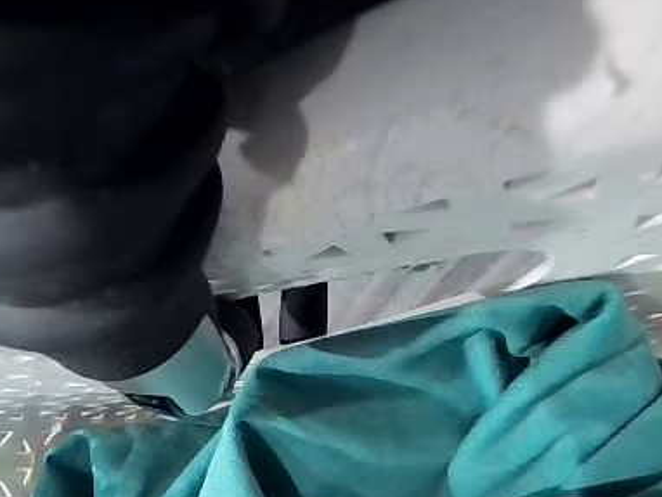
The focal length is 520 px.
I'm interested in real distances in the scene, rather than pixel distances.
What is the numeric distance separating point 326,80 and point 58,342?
47 mm

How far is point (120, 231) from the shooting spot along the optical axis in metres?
0.053

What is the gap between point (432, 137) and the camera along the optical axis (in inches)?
2.66

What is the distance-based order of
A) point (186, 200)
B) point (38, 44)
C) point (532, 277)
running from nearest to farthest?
point (38, 44) < point (186, 200) < point (532, 277)

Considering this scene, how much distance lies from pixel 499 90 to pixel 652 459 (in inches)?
3.74

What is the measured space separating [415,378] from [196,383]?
2.30 inches

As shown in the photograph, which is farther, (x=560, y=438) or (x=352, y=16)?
(x=560, y=438)

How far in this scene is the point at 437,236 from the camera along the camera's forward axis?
0.085 metres

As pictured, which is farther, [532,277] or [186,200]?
[532,277]

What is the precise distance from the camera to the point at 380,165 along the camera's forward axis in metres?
0.070

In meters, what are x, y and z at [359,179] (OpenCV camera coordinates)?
(0.004, -0.009, 0.071)

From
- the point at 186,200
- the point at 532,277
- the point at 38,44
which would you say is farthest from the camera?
the point at 532,277

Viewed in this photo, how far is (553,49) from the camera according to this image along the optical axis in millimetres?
62

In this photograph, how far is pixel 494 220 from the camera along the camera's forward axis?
0.271 feet

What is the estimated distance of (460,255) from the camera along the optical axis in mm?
97

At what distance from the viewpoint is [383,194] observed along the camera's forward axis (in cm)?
7.2

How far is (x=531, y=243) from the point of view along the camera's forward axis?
0.097 meters

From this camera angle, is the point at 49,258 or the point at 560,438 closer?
the point at 49,258

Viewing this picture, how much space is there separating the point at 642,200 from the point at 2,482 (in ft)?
0.695

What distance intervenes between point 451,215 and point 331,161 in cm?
2.0

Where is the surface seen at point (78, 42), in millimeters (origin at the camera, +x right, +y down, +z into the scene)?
(-19, -16, 41)

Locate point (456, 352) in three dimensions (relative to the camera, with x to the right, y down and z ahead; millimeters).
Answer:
(30, 25, 128)

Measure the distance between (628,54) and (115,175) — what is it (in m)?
0.055
